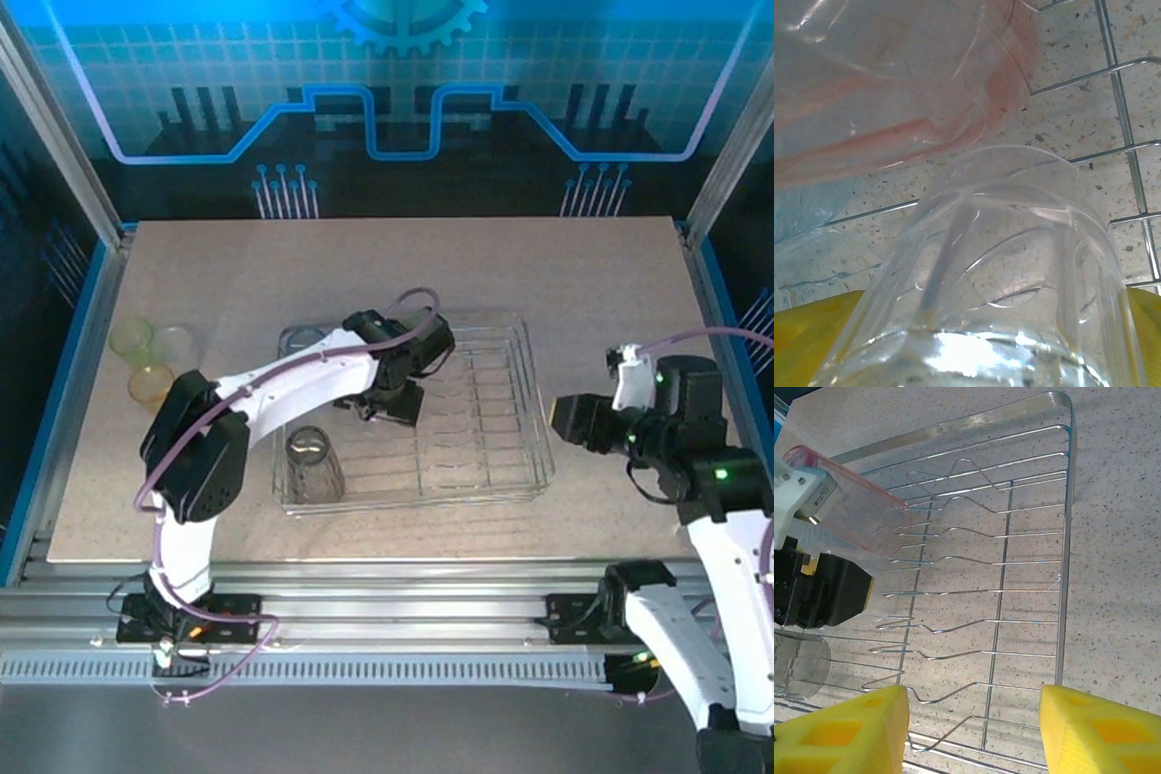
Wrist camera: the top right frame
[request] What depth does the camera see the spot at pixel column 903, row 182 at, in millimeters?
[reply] Approx. 179 millimeters.
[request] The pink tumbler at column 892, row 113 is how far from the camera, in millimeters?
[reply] Approx. 160 millimeters.
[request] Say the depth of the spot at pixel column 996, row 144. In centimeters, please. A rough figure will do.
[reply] Approx. 16 centimeters.
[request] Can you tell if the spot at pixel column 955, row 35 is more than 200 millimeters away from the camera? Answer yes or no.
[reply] No.
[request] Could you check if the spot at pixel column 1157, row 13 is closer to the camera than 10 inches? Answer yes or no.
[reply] Yes.
